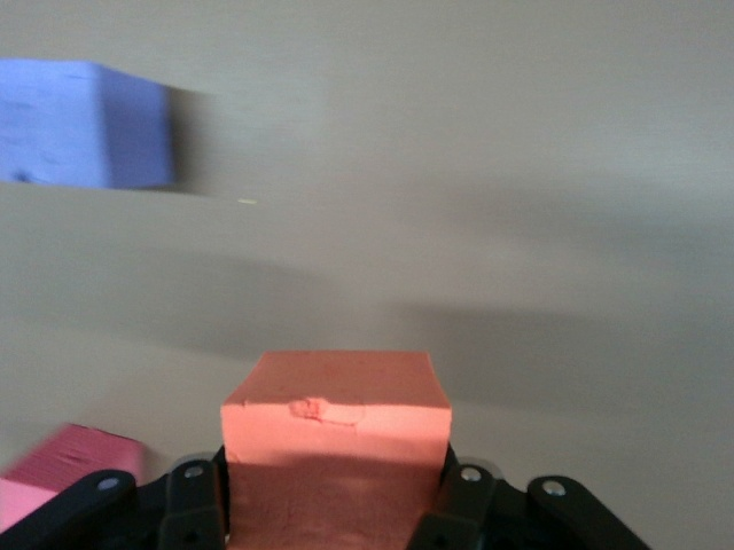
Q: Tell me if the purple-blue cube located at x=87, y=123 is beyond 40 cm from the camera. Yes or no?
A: no
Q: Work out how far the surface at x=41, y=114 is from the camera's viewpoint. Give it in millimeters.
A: 216 mm
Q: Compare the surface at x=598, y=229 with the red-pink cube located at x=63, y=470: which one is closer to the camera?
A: the surface at x=598, y=229
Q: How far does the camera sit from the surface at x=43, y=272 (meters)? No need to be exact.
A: 0.31 m
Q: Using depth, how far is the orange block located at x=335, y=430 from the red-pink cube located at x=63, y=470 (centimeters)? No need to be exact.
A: 28 cm
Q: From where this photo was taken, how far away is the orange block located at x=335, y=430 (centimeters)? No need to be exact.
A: 12 cm
